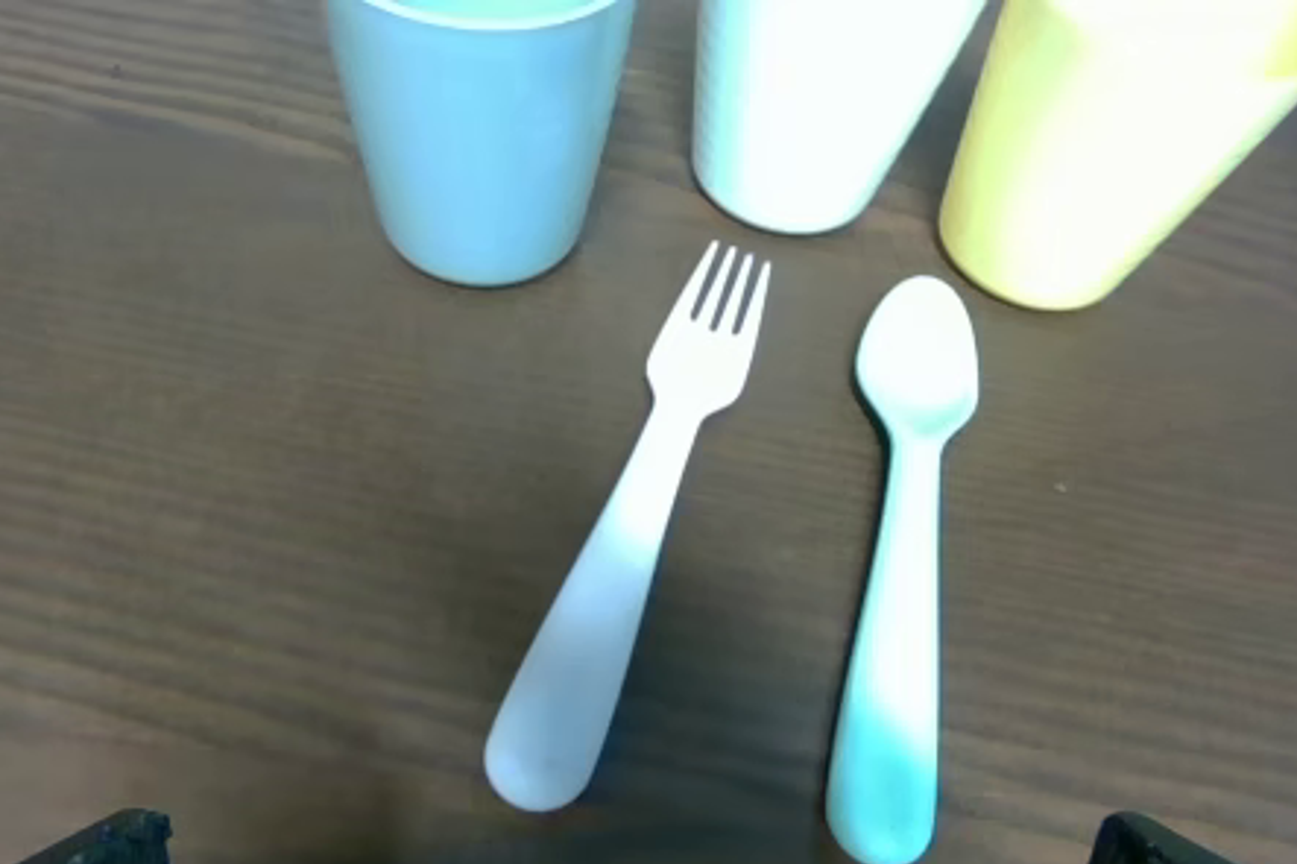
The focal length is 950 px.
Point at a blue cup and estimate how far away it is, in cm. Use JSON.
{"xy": [481, 77], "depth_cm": 19.7}
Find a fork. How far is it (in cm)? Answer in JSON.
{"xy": [546, 736], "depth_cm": 19.4}
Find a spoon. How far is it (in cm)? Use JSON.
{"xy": [917, 364], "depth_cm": 25.3}
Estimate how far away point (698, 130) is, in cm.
27.9
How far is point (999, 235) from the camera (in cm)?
26.4
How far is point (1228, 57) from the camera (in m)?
0.242
